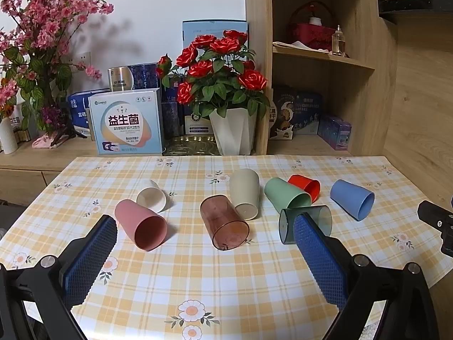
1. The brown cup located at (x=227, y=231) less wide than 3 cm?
No.
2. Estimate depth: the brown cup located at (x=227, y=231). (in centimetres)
About 35.1 cm.
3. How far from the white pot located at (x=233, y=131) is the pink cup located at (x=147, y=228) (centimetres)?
About 42.6 cm.
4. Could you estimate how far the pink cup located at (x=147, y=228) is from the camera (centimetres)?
About 39.8 cm.
